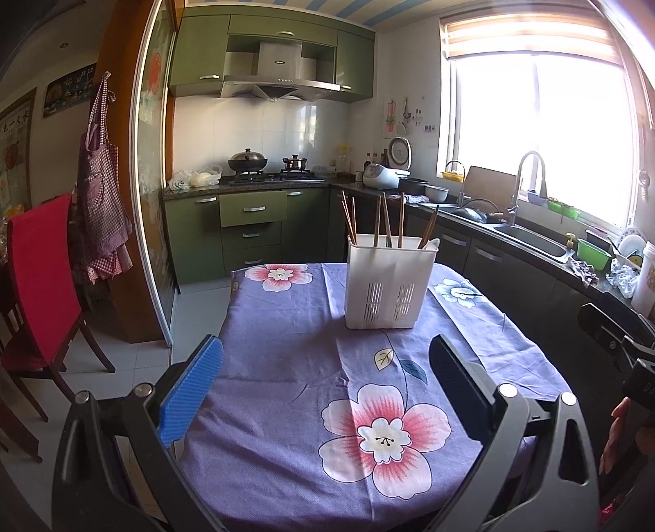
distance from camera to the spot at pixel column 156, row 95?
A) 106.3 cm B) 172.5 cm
A
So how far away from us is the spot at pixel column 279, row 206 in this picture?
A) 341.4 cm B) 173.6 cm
B
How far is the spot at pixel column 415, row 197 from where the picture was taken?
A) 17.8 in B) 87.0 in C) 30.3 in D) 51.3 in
D
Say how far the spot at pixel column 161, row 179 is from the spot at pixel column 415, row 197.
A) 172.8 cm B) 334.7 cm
A
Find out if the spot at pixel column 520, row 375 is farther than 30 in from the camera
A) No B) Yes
A
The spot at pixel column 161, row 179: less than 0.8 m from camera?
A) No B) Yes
A
